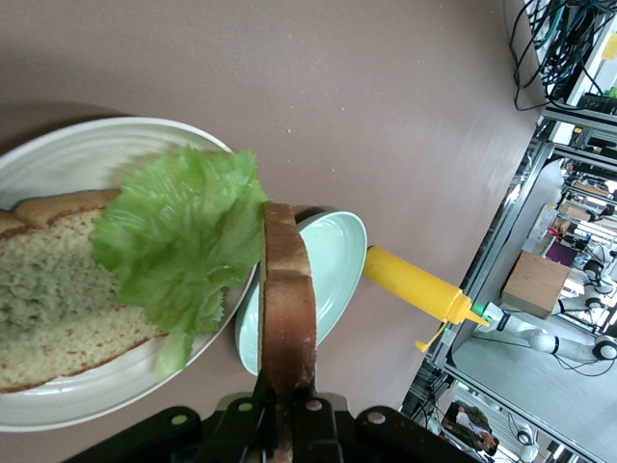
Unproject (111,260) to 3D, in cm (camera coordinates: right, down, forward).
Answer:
(-10.9, 1.4, 20.1)

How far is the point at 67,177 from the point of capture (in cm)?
18.7

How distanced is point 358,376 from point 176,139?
27.88 inches

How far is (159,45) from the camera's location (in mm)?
204

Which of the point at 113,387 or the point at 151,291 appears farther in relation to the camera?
the point at 113,387

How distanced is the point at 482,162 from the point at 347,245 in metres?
0.550

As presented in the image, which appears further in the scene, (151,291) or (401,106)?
(401,106)

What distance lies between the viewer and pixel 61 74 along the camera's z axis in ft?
0.577

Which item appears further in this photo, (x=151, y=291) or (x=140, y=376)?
(x=140, y=376)

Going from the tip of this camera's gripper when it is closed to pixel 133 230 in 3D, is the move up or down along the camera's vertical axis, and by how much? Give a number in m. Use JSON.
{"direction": "up", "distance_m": 0.065}

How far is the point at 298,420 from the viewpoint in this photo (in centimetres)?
10.9

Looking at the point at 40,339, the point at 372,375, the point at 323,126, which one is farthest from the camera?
the point at 372,375

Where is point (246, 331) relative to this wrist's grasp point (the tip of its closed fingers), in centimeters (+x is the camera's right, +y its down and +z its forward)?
(-5.3, 3.0, 19.6)

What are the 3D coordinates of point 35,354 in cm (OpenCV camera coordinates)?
(-14.6, 6.3, 19.6)

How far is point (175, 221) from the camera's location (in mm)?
220

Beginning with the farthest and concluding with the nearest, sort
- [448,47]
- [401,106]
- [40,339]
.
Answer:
[448,47], [401,106], [40,339]

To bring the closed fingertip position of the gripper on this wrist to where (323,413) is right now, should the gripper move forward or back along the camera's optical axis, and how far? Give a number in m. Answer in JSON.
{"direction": "back", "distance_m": 0.051}

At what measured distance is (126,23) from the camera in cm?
18.7

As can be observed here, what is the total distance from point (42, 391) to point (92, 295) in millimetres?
73

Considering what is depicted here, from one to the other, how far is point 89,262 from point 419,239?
2.023 ft

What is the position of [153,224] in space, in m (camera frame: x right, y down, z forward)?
(-0.090, -0.006, 0.211)

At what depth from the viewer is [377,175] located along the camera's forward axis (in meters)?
0.468

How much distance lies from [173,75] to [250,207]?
0.298ft

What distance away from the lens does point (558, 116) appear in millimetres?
1133

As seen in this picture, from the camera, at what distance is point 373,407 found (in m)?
0.113

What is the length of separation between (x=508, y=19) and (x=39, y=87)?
67.0cm

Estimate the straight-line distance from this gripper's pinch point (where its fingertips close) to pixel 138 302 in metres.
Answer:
0.105
